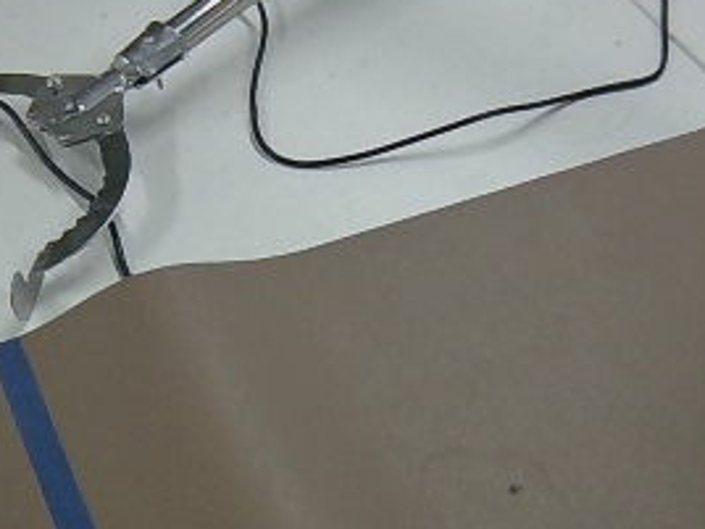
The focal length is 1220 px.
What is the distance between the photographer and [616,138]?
0.644 metres

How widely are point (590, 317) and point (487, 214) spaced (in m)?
0.057

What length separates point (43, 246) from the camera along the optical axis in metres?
0.571

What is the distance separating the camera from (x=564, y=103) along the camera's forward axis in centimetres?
66.4

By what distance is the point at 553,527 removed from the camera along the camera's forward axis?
343 millimetres

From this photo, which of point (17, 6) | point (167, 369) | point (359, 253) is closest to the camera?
point (167, 369)

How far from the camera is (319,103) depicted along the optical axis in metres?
0.654

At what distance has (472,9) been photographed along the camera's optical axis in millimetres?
720

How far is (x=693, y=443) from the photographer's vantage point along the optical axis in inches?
14.40

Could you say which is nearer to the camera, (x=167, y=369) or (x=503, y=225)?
(x=167, y=369)

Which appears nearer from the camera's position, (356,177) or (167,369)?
(167,369)

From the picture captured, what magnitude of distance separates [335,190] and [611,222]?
20.0 cm

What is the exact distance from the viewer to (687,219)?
17.19 inches

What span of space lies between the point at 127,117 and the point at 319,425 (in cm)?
31.4

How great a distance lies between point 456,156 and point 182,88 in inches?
5.88

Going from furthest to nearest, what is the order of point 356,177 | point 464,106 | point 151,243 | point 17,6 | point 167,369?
point 17,6, point 464,106, point 356,177, point 151,243, point 167,369

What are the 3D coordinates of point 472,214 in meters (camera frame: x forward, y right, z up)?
(0.436, 0.042, 0.017)

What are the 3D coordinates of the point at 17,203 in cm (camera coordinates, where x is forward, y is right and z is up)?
(59.1, -16.0, 2.8)

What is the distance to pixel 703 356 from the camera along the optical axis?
1.283 feet

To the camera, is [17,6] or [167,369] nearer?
[167,369]

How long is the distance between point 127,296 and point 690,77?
401 mm

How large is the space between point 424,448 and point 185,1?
0.422 metres

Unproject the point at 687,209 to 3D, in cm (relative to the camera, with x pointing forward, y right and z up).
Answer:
(44.1, 12.0, 1.9)
